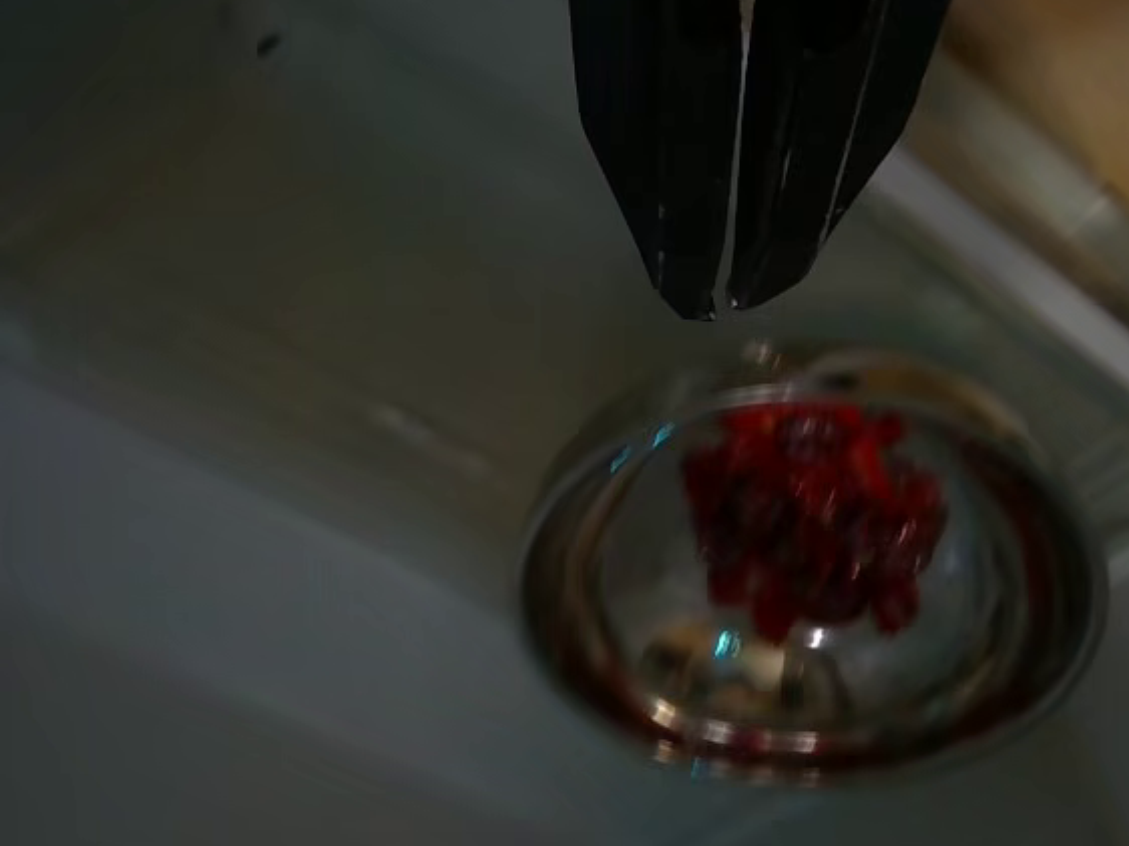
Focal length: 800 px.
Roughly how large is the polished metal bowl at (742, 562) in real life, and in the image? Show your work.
True span ~ 16.6 cm
Edge pixels: (526, 553), (1106, 579)
Span in pixels = sqrt((1106 - 526)**2 + (579 - 553)**2) = 581 px
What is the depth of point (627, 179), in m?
0.079
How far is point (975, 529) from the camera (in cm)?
25.7
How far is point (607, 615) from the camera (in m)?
0.272
